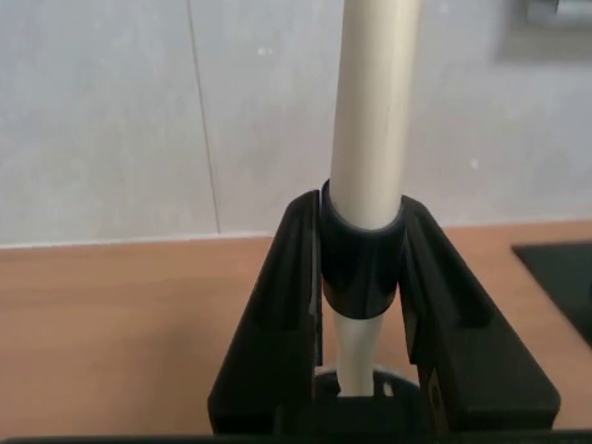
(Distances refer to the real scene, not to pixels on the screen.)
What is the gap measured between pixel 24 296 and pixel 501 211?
0.637 m

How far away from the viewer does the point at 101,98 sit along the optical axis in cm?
44.5

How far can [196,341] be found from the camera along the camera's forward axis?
0.427 metres

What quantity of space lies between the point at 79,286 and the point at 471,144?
1.701 ft

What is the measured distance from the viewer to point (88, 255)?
53.5 cm

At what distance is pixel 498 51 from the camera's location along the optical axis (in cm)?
42.9

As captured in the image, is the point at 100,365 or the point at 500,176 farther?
the point at 500,176

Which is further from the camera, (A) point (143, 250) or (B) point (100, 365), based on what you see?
(A) point (143, 250)

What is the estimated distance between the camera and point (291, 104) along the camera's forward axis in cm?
45.6

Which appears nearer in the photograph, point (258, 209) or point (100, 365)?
point (100, 365)

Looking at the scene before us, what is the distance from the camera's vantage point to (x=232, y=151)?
49.5 cm

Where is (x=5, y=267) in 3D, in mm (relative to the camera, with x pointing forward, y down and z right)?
(521, 57, -362)

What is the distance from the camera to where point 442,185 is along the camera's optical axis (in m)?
0.540

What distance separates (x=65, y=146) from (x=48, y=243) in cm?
16.5

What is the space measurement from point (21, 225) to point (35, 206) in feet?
0.132

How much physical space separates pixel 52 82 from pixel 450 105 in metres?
0.439

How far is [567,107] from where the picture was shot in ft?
1.562

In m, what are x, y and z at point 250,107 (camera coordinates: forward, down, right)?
(0.459, -0.129, -0.051)

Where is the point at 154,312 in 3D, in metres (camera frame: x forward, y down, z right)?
(0.464, 0.103, -0.160)

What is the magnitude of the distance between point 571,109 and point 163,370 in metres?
0.564

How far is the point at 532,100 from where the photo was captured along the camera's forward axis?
0.468 metres
